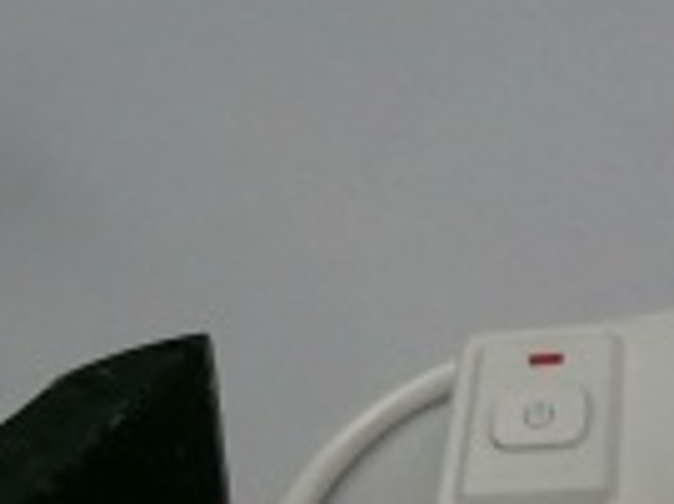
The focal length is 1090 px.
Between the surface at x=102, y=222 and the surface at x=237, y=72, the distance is 0.069 m.
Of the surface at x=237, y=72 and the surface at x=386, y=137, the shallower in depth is the surface at x=386, y=137.
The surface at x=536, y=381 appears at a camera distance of 0.203 m.
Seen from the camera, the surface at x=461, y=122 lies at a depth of 0.312 m.
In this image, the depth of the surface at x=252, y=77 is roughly 0.361 m.
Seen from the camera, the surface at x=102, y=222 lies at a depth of 0.330 m.
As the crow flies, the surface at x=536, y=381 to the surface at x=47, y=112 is 0.231 m.
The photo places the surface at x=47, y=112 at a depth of 0.383 m.
